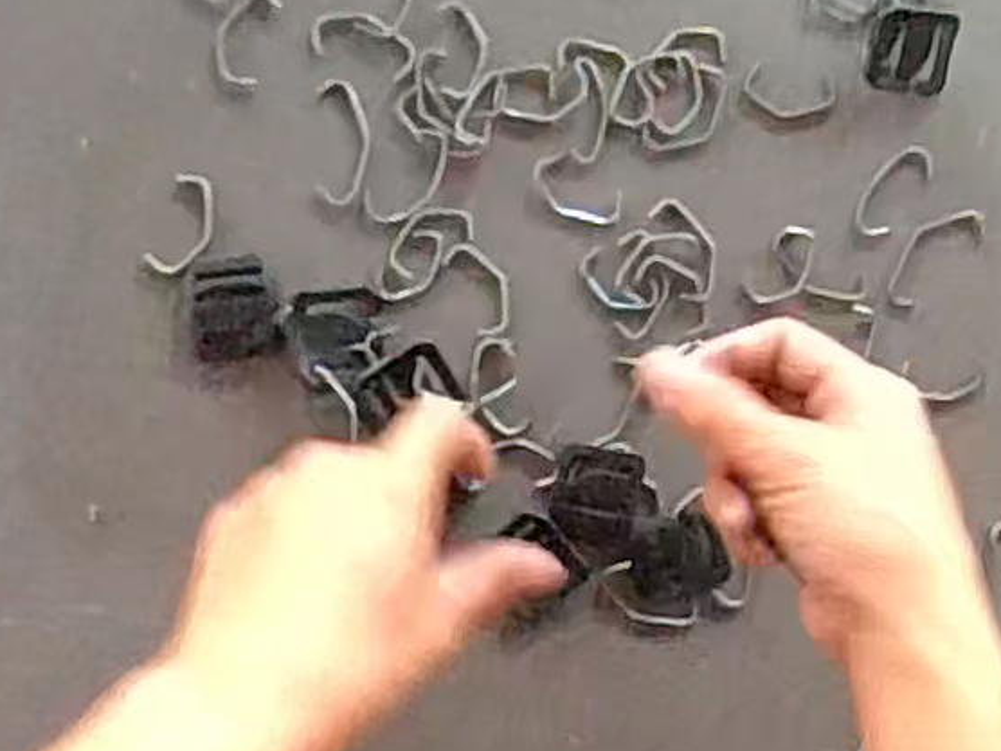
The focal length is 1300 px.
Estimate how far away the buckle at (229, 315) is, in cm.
43.7
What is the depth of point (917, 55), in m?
0.471
